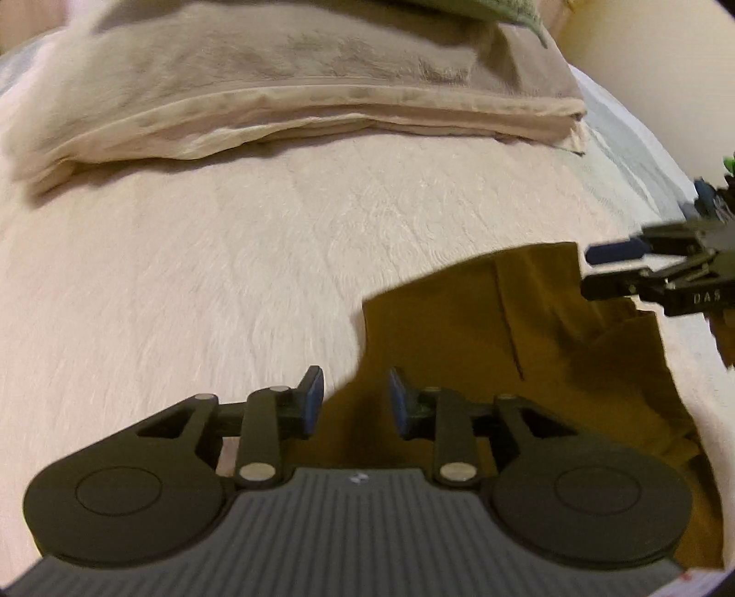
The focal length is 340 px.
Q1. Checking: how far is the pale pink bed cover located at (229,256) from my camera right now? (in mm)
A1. 219 mm

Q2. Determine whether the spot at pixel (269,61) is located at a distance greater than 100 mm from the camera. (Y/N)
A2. Y

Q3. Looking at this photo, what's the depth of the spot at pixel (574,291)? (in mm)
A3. 234 mm

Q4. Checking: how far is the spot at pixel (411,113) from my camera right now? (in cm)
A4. 31 cm

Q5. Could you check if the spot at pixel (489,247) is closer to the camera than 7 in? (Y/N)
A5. N

